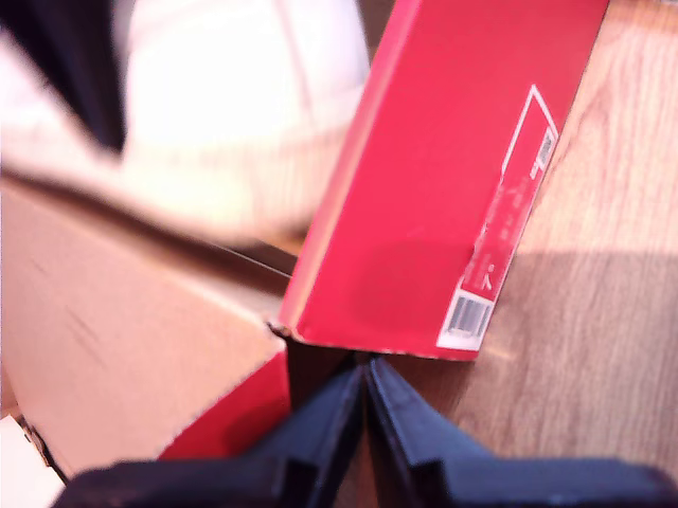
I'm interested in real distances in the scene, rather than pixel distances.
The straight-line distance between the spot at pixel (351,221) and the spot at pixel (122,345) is 0.11m.
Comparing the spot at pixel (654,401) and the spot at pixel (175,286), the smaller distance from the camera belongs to the spot at pixel (175,286).
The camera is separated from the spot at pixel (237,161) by 0.11m.
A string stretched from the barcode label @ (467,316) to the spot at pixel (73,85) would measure 0.13m.
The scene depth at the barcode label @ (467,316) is 0.16m.
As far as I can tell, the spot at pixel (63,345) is 0.22m from the camera.
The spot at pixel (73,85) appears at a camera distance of 0.11m.
